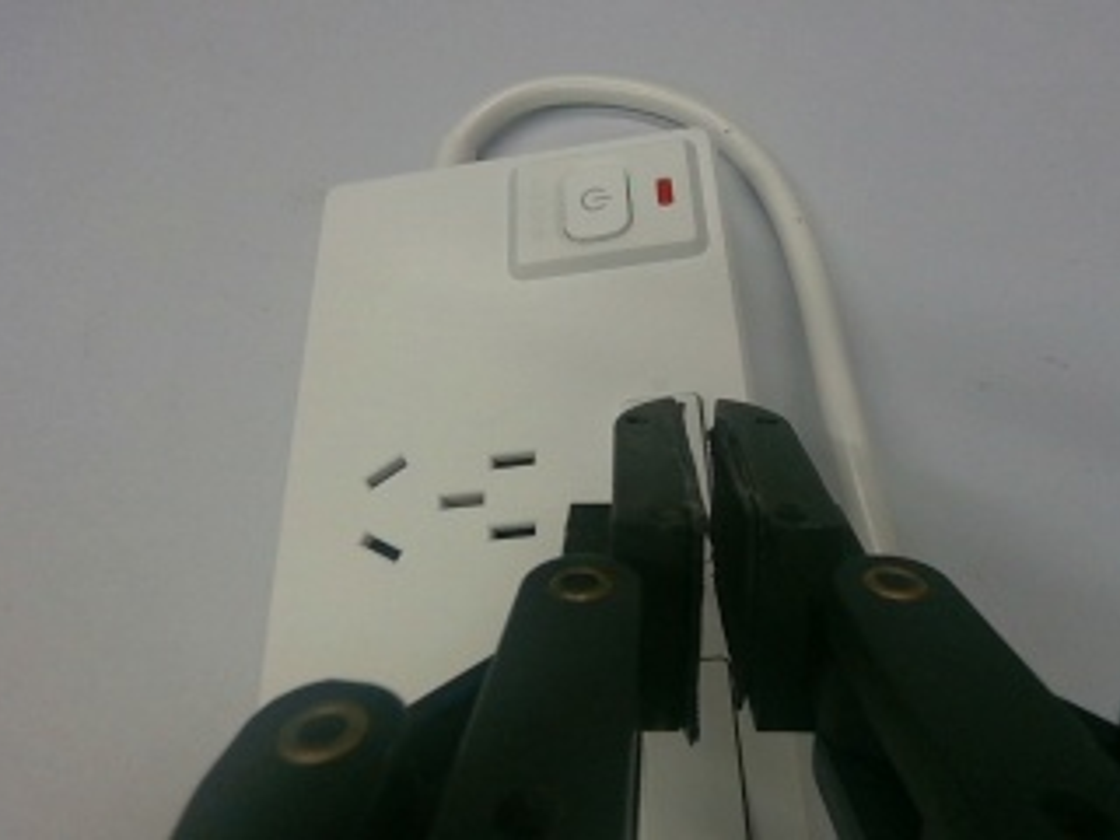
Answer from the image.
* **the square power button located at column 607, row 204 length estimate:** 4 centimetres.
